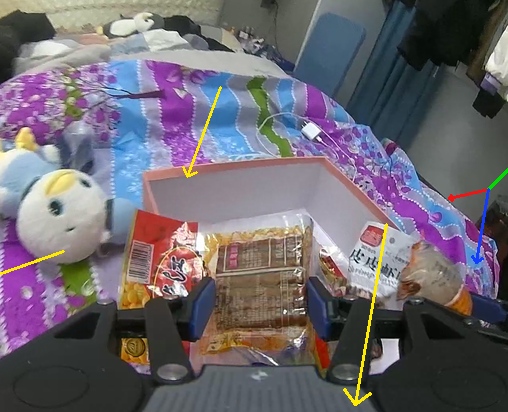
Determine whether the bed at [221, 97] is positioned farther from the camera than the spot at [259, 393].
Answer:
yes
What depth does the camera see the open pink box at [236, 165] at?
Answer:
The open pink box at [236, 165] appears at a camera distance of 16.9 inches.
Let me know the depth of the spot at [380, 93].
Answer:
The scene depth at the spot at [380, 93] is 85.1 inches.
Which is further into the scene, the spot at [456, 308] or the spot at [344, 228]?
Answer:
When the spot at [456, 308] and the spot at [344, 228] are compared by camera distance, the farther is the spot at [344, 228].
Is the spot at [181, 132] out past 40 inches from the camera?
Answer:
no
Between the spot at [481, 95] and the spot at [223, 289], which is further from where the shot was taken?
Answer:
Between the spot at [223, 289] and the spot at [481, 95], the one lying at greater depth is the spot at [481, 95].
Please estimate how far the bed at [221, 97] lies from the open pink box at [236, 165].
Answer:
Going straight from the bed at [221, 97] to the open pink box at [236, 165] covers 13.3 inches.
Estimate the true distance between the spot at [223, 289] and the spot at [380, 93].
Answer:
In the real scene, the spot at [223, 289] and the spot at [380, 93] are separated by 97.3 inches, point to point.
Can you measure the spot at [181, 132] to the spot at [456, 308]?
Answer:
Straight-line distance, the spot at [181, 132] to the spot at [456, 308]: 24.4 inches.
